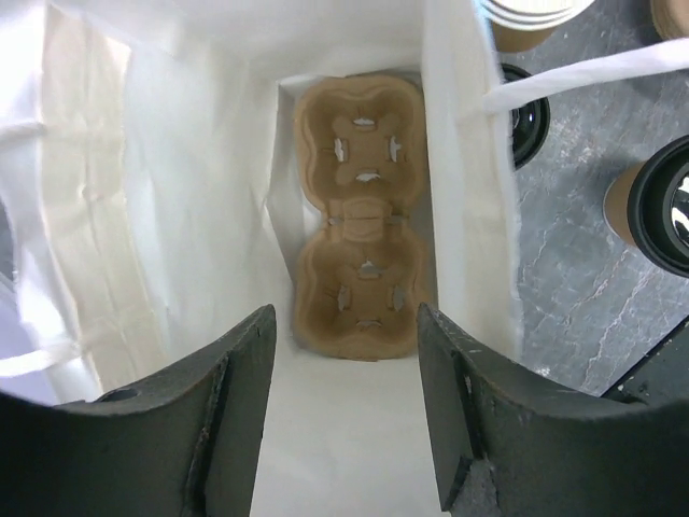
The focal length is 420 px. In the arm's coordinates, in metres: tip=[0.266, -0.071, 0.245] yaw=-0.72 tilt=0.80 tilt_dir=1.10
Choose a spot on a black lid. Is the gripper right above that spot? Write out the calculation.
Black lid: pixel (659, 194)
Where the gripper would land: (408, 257)
Error right in the picture ≈ 0.151 m
Error up in the picture ≈ 0.045 m
Picture right, in the arm's axes = (cos(yaw), sin(yaw)) = (cos(-0.72), sin(-0.72)) = (0.752, -0.659)
Picture up, in the arm's axes = (-sin(yaw), cos(yaw)) = (0.659, 0.752)
Move = error right × picture right + error up × picture up = 0.151 × (0.752, -0.659) + 0.045 × (0.659, 0.752) = (0.143, -0.066) m
Target = tip + move = (0.266, -0.071) + (0.143, -0.066) = (0.409, -0.137) m
Distance to move = √(0.143² + (-0.066)²) = 0.157 m
Lined up (within 0.02 m)? 0.157 ≥ 0.02, so no
